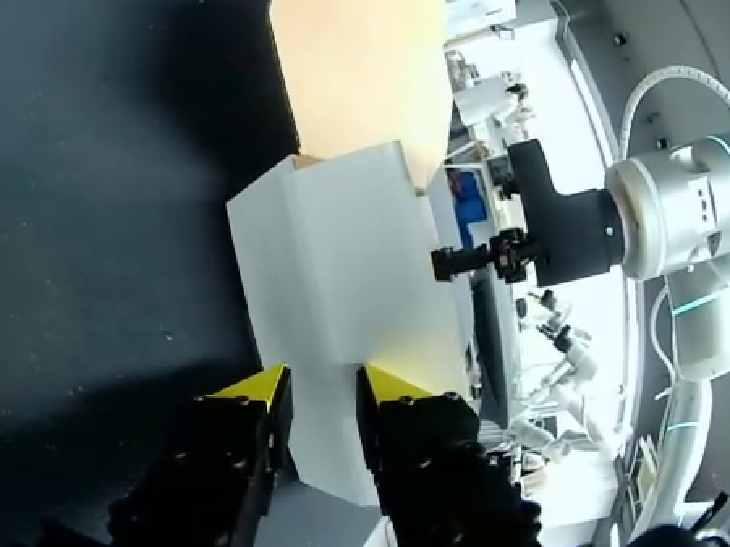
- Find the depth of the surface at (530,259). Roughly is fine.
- The range from the camera to the surface at (530,259) is 22 centimetres.
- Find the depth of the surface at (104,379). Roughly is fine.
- The range from the camera to the surface at (104,379) is 8 centimetres.
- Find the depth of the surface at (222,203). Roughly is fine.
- The range from the camera to the surface at (222,203) is 13 centimetres.
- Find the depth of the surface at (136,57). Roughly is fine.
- The range from the camera to the surface at (136,57) is 10 centimetres.
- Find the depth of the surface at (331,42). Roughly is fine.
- The range from the camera to the surface at (331,42) is 11 centimetres.
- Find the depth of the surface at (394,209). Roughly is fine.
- The range from the camera to the surface at (394,209) is 11 centimetres.
